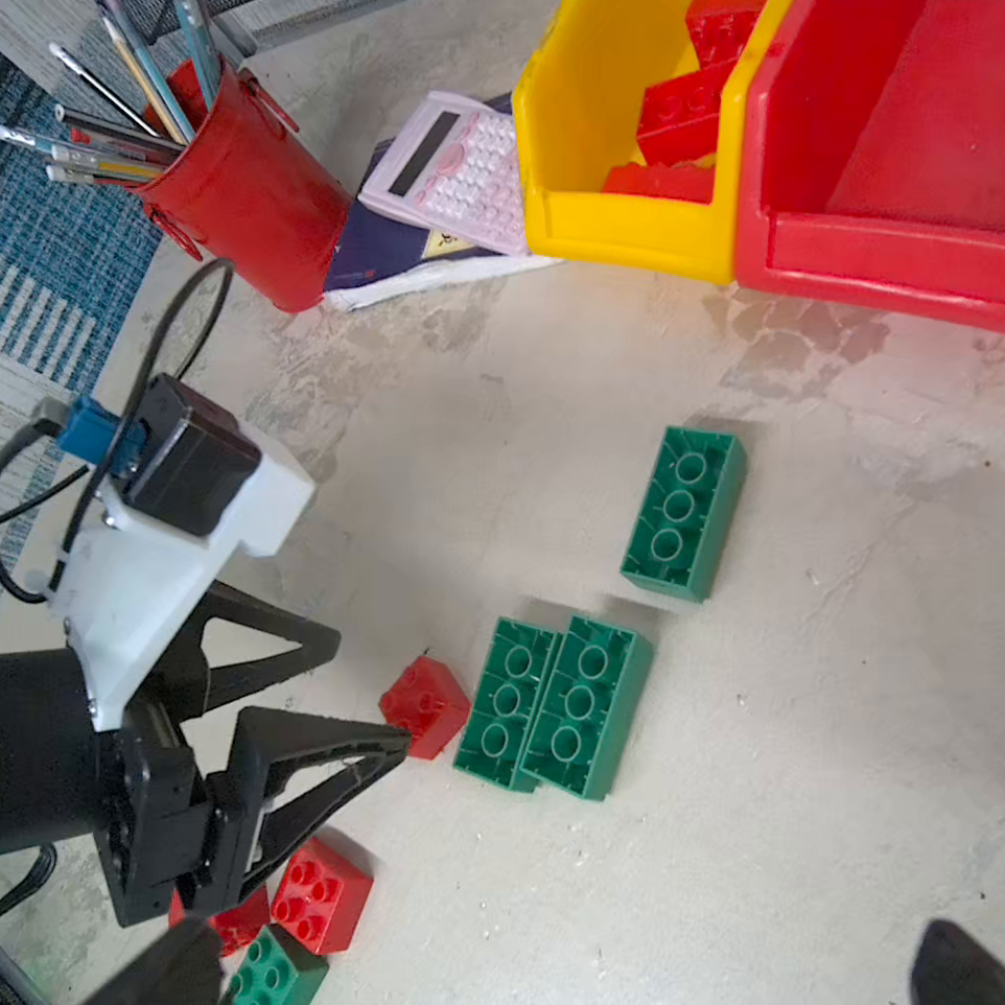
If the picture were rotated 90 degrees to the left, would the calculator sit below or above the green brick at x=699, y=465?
below
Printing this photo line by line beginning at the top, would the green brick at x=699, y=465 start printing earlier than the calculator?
no
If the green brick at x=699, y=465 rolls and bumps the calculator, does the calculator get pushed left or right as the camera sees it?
left
